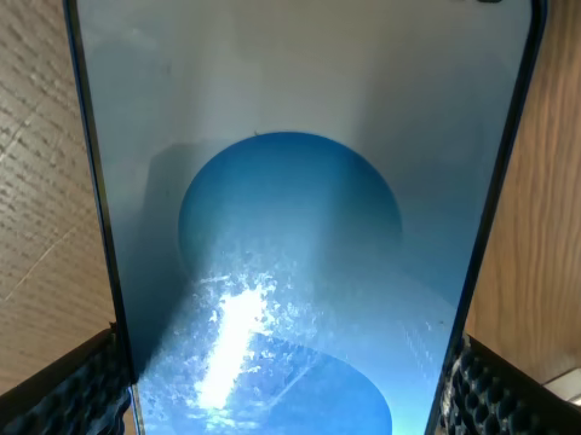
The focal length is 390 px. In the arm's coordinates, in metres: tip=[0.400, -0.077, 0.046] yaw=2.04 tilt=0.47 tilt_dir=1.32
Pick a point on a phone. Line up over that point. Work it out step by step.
Phone: pixel (300, 121)
Going straight down, the gripper lands at: (287, 356)
Gap right in the picture ~ 0.009 m
Gap up in the picture ~ 0.054 m
Picture right, in the arm's axes = (cos(yaw), sin(yaw)) = (cos(2.04), sin(2.04)) = (-0.452, 0.892)
Picture up, in the arm's axes = (-sin(yaw), cos(yaw)) = (-0.892, -0.452)
Move = gap right * picture right + gap up * picture up = 0.009 * (-0.452, 0.892) + 0.054 * (-0.892, -0.452) = (-0.052, -0.016) m
Target = tip + move = (0.400, -0.077) + (-0.052, -0.016) = (0.348, -0.093) m
Distance to move = sqrt((-0.052)**2 + (-0.016)**2) = 0.054 m
Lined up to begin with (within 0.02 m)? 0.054 >= 0.02, so no
